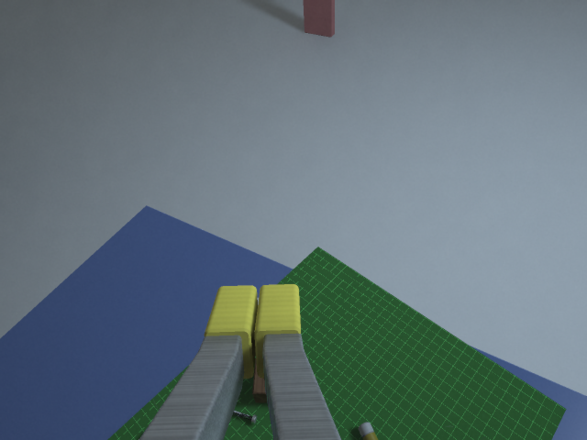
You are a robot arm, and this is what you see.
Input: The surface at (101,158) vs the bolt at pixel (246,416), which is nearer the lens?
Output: the bolt at pixel (246,416)
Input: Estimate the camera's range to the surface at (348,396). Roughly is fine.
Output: about 0.4 meters
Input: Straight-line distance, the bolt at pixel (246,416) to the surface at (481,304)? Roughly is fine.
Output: about 1.1 meters
